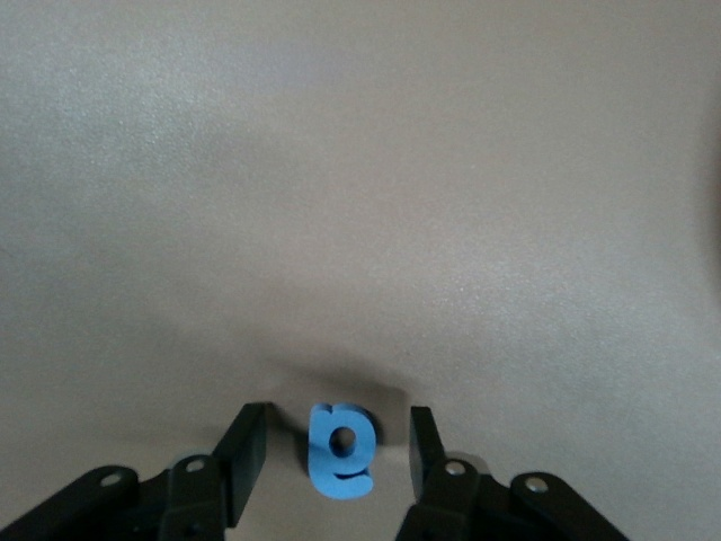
camera-to-point at (400, 471) distance: 16cm
distance camera to the point at (272, 91): 15cm
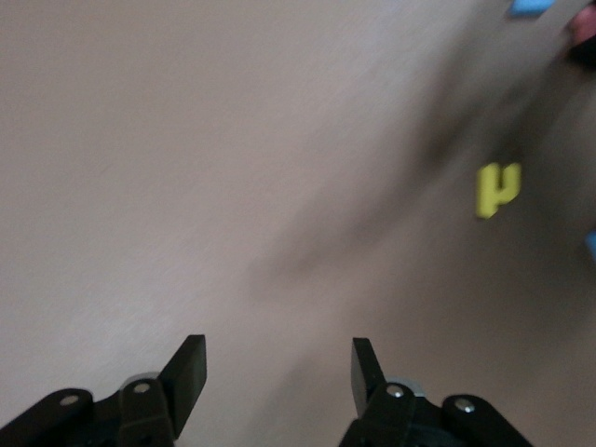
camera-to-point at (45, 420) distance: 10cm
distance camera to the point at (261, 341): 25cm
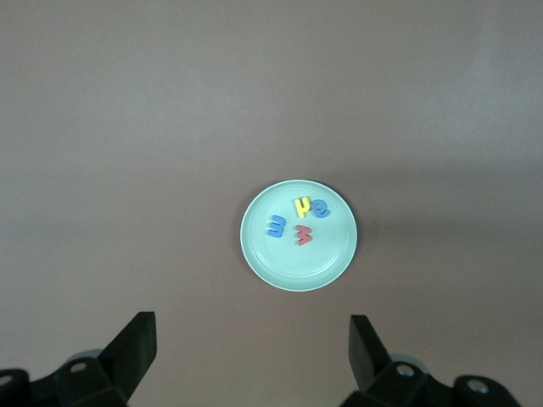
camera-to-point at (271, 146) distance: 56cm
distance camera to the point at (299, 15): 51cm
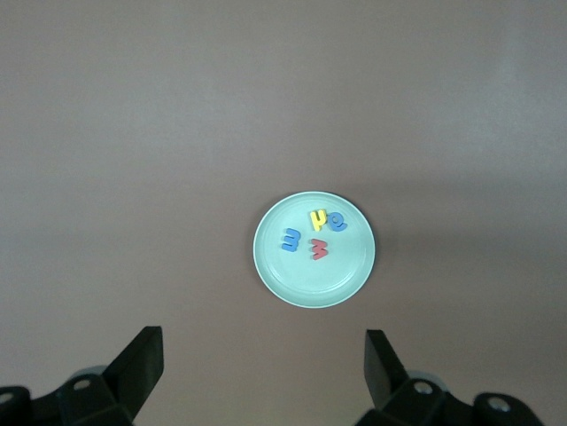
camera-to-point at (196, 378) distance: 65cm
distance camera to the point at (191, 194): 58cm
